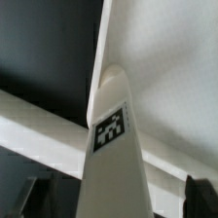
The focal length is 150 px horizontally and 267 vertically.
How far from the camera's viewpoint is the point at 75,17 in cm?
16.0

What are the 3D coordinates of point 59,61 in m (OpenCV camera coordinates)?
(-0.056, -0.028, 0.171)

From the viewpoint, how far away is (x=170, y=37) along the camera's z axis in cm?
16.2

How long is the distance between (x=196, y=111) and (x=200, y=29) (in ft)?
0.172

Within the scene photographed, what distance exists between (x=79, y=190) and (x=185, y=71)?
0.156 meters

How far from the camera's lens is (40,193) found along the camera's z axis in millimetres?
80

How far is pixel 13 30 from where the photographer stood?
0.164 meters

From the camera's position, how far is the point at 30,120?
16.8 cm

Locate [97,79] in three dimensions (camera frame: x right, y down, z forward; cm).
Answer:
(-1.2, -1.5, 14.5)

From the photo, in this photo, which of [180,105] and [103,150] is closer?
[103,150]

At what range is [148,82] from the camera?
6.80 inches

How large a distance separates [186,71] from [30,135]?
0.172 meters

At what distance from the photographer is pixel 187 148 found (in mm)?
190

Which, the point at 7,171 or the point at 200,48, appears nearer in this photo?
the point at 200,48

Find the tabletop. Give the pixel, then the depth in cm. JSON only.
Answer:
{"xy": [175, 78], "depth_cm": 17.1}

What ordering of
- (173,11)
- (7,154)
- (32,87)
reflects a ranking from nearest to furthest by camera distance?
(173,11) < (32,87) < (7,154)

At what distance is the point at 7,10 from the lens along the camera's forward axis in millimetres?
159

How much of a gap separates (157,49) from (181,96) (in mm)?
43
